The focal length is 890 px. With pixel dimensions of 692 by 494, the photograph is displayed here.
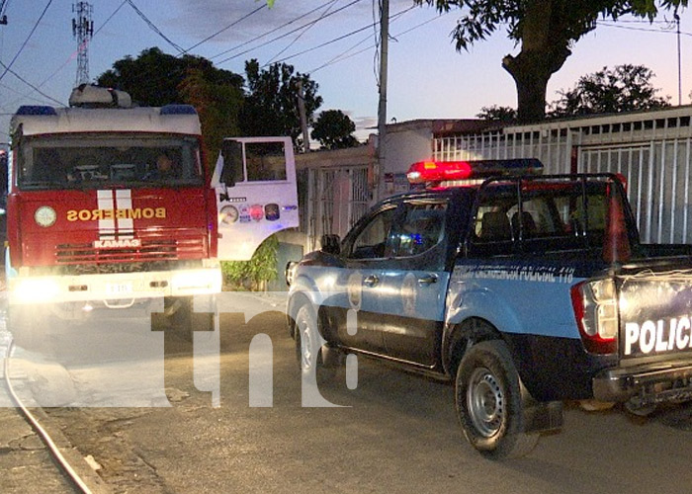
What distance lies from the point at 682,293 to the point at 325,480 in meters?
2.48

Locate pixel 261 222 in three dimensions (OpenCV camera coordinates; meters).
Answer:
(-1.33, -0.38, 13.95)

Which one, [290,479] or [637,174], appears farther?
[637,174]

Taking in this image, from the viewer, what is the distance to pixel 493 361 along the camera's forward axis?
579 cm

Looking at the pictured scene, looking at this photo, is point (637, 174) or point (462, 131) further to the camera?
point (462, 131)

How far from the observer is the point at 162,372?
8.95 metres

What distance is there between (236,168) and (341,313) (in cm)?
400

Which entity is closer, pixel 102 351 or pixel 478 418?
pixel 478 418

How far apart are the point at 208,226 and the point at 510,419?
5.38 m

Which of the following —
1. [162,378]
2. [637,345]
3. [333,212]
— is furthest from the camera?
[333,212]

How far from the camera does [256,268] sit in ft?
52.8

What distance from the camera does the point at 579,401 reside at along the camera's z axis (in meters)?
5.55

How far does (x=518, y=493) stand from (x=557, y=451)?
96cm

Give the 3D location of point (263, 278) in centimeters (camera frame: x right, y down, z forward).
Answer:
(-150, 57, 1619)

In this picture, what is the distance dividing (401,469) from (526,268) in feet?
5.03

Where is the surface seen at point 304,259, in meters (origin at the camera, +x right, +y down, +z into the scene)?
(-0.40, 0.12, 8.69)

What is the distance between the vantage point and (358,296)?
7484 mm

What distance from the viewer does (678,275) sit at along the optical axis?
5379 mm

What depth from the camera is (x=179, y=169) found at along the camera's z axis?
33.8 ft

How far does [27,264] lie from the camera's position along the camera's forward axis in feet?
31.1

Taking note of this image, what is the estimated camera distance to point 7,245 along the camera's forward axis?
985 centimetres

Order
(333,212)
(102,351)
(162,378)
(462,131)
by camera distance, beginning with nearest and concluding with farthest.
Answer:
(162,378) → (102,351) → (462,131) → (333,212)

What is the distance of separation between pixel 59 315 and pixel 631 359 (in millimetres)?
6914
